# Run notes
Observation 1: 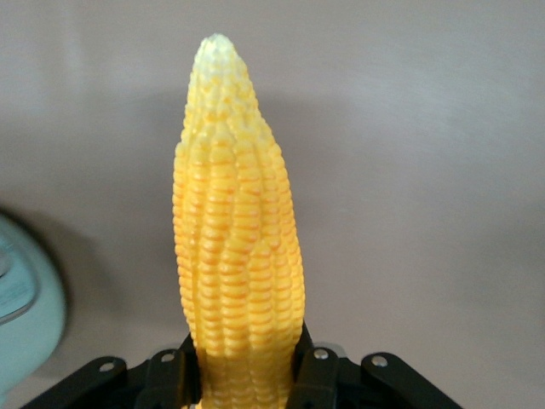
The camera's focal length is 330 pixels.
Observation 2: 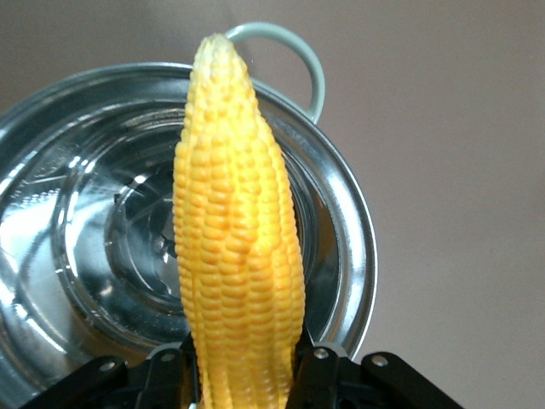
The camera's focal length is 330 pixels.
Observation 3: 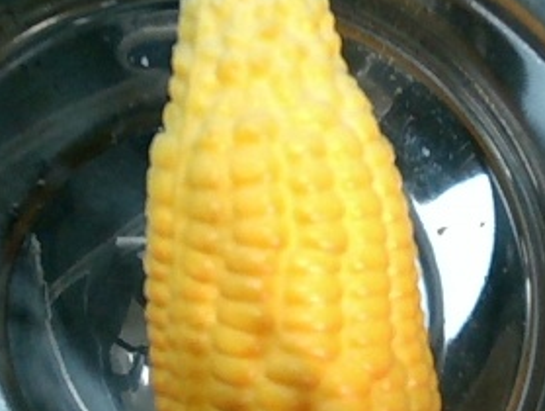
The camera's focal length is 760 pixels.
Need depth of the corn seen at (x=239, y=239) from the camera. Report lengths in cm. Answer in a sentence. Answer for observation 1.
The camera depth at the corn seen at (x=239, y=239) is 11.2 centimetres.
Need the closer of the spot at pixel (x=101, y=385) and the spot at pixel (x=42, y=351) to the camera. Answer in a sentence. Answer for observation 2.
Of the spot at pixel (x=101, y=385) and the spot at pixel (x=42, y=351), the one in front from the camera's view is the spot at pixel (x=101, y=385).
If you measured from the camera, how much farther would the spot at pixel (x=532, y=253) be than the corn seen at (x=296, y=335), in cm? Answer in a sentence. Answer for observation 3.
Seen from the camera, the spot at pixel (x=532, y=253) lies further off than the corn seen at (x=296, y=335) by about 7.9 centimetres.
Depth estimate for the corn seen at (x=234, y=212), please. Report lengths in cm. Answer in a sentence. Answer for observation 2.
Looking through the camera, the corn seen at (x=234, y=212) is about 10.7 centimetres away.
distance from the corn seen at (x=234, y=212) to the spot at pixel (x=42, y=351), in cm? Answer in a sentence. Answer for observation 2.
The corn seen at (x=234, y=212) and the spot at pixel (x=42, y=351) are 15.6 centimetres apart.
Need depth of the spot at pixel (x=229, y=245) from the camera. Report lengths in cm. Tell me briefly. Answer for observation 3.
The spot at pixel (x=229, y=245) sits 11.2 centimetres from the camera.
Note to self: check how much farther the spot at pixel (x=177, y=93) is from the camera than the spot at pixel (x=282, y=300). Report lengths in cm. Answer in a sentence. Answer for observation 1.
With the spot at pixel (x=282, y=300) set to zero depth, the spot at pixel (x=177, y=93) sits at 21.2 centimetres.
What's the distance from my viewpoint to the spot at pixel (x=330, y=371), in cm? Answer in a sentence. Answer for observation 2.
Along the camera's viewing axis, the spot at pixel (x=330, y=371) is 10.6 centimetres out.
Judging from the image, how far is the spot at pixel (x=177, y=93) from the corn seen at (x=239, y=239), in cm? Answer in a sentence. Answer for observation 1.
The distance separating the spot at pixel (x=177, y=93) and the corn seen at (x=239, y=239) is roughly 26.7 centimetres.
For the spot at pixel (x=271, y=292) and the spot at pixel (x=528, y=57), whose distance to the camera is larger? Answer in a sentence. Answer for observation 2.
Out of the spot at pixel (x=271, y=292) and the spot at pixel (x=528, y=57), the one further from the camera is the spot at pixel (x=528, y=57).
